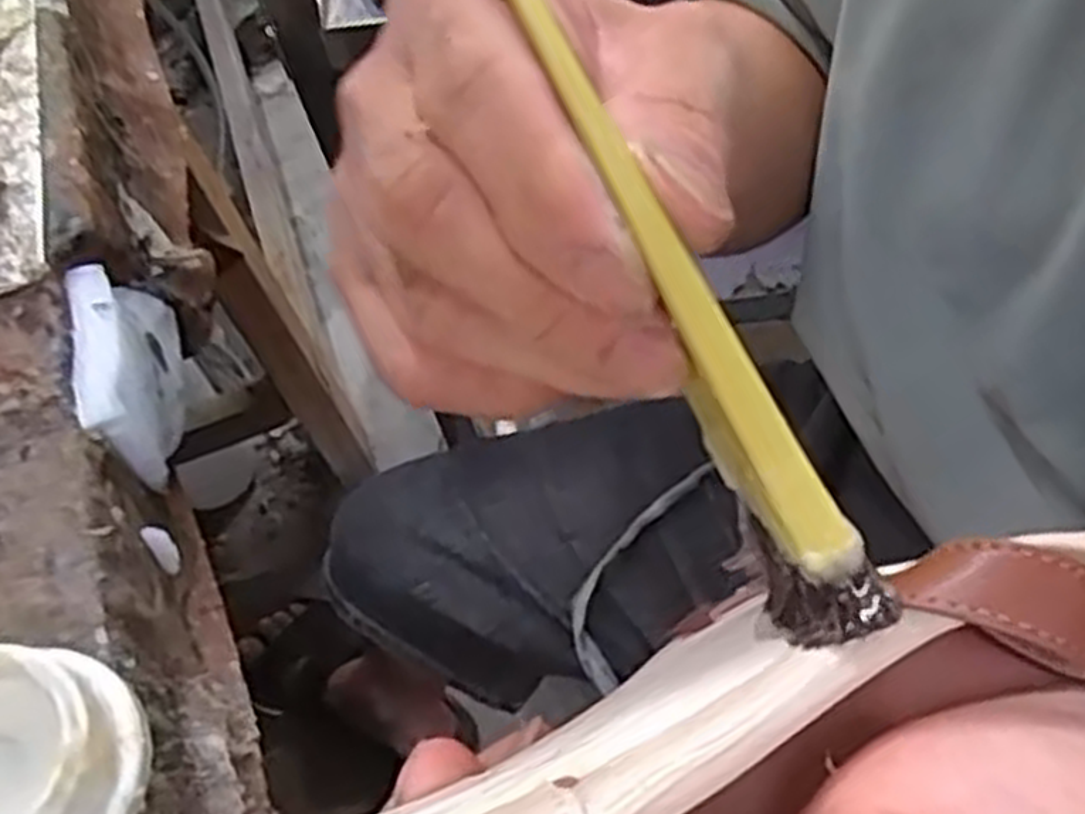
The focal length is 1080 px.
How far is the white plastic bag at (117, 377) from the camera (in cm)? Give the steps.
Edge pixels: (135, 289), (152, 490)
True span ≈ 9.0 cm
Span in the image = √((152 − 135)² + (490 − 289)²) = 202 px
Distance = focal length × true span / span in the image = 1080 × 9.0 / 202 = 48.1 cm
